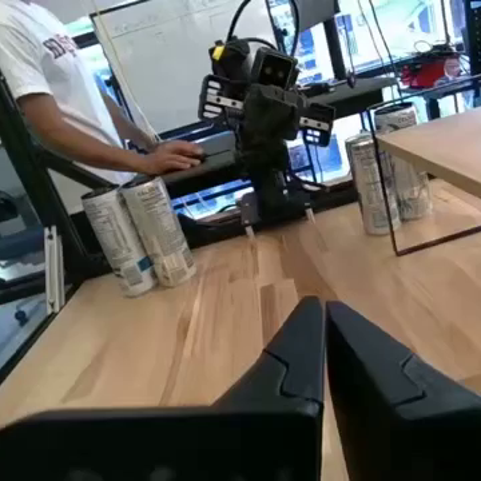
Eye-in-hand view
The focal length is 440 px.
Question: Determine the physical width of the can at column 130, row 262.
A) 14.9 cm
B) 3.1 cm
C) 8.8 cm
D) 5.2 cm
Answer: D

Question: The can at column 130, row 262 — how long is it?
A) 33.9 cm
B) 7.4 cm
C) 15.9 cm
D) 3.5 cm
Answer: C

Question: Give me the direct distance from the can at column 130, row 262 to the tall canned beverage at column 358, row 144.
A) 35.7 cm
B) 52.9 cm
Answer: A

